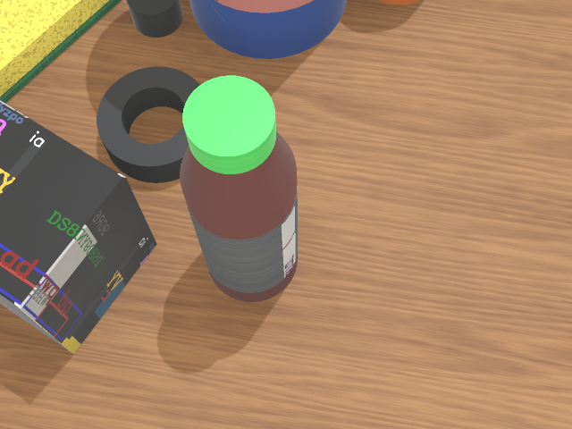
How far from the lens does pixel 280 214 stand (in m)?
0.29

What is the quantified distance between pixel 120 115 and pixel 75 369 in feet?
0.41

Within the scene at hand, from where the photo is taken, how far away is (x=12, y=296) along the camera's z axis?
30.0 cm

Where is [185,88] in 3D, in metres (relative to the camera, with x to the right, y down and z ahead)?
(-0.050, -0.063, 0.401)

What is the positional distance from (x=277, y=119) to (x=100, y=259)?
12.6 cm

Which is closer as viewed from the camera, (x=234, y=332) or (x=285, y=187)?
(x=285, y=187)

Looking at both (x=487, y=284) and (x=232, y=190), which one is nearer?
(x=232, y=190)

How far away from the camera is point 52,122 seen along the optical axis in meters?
0.42

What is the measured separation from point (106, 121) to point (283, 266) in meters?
0.12

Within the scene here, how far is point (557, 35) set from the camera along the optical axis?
1.418ft

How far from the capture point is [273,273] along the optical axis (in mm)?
347

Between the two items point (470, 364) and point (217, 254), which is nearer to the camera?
point (217, 254)

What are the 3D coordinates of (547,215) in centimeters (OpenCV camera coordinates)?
(12.8, 0.1, 39.2)

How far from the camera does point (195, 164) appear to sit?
10.83 inches

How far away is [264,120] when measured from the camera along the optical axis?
25.7 centimetres

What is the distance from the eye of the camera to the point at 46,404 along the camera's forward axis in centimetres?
36.0

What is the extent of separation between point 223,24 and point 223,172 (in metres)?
0.17
